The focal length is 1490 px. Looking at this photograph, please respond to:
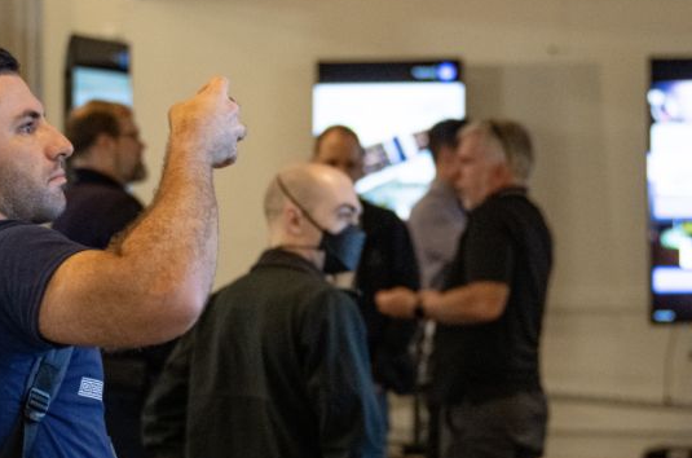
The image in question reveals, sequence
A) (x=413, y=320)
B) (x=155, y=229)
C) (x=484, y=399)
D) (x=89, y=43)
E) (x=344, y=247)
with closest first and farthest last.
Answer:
1. (x=155, y=229)
2. (x=344, y=247)
3. (x=484, y=399)
4. (x=413, y=320)
5. (x=89, y=43)

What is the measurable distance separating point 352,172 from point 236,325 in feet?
7.28

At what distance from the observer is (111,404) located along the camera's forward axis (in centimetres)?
415

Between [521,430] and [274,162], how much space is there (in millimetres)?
4381

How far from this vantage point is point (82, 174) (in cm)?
438

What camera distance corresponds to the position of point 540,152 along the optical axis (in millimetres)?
7913

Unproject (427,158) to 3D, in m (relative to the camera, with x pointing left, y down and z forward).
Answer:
(-0.43, -0.37, 7.77)

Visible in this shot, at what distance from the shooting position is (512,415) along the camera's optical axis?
4.01 metres

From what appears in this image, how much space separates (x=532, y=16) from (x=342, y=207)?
16.9ft

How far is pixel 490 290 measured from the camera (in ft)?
13.2

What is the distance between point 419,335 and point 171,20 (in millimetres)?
3397

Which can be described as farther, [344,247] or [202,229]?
[344,247]

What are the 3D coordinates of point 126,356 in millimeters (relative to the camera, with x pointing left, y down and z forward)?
(613, 356, 4141)

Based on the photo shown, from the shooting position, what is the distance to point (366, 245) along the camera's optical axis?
471cm

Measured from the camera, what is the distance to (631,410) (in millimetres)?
7873

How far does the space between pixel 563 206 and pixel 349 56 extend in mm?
1429

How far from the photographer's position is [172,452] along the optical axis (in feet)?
10.1

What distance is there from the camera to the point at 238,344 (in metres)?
2.92

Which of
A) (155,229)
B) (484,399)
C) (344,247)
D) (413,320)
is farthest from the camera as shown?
(413,320)

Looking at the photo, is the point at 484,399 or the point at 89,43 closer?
the point at 484,399

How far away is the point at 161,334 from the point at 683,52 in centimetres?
669

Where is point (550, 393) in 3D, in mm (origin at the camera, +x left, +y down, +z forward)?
(-1091, 881, 7899)
